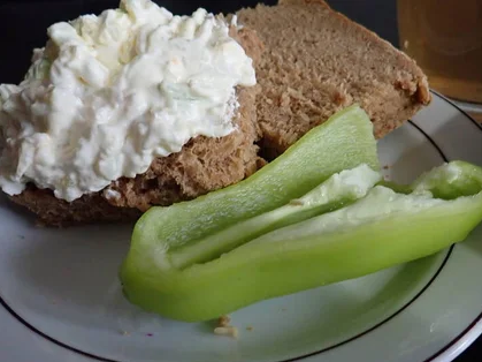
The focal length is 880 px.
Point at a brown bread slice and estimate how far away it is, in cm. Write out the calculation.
Location: (167, 172)
Edges: (47, 225), (254, 121)
Span in pixels = √((254 - 47)² + (225 - 121)²) = 232 px
Actual span ≈ 7.7 cm
Distance from the camera = focal length × actual span / span in pixels = 880 × 7.7 / 232 = 29.2 cm
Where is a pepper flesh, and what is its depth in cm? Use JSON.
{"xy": [322, 248], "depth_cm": 25.9}
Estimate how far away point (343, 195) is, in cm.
28.0
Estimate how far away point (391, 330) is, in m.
0.26
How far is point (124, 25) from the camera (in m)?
0.29
